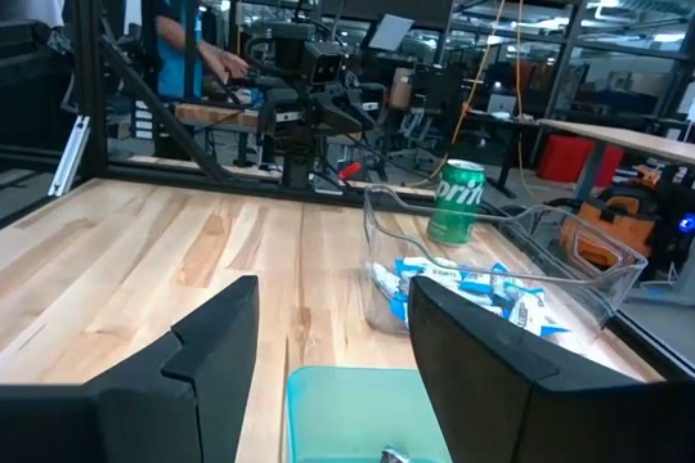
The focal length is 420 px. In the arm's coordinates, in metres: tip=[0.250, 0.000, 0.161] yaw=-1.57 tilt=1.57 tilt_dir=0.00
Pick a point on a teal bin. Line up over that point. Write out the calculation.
Teal bin: at (359, 409)
Spot straight below the gripper: below the image
Gap right in the image ≈ 0.043 m
Gap up in the image ≈ 0.112 m
Image right, in the arm's axes = (cos(yaw), sin(yaw)) = (cos(-1.57), sin(-1.57)) = (0.001, -1.000)
Image up, in the arm's axes = (-sin(yaw), cos(yaw)) = (1.000, 0.001)
Move = gap right × image right + gap up × image up = 0.043 × (0.001, -1.000) + 0.112 × (1.000, 0.001) = (0.112, -0.043) m
New position = tip + move = (0.250, 0.000) + (0.112, -0.043) = (0.362, -0.043) m
Length of the move = √(0.112² + (-0.043)²) = 0.120 m
Lined up before the move (within 0.02 m)? 0.120 ≥ 0.02, so no
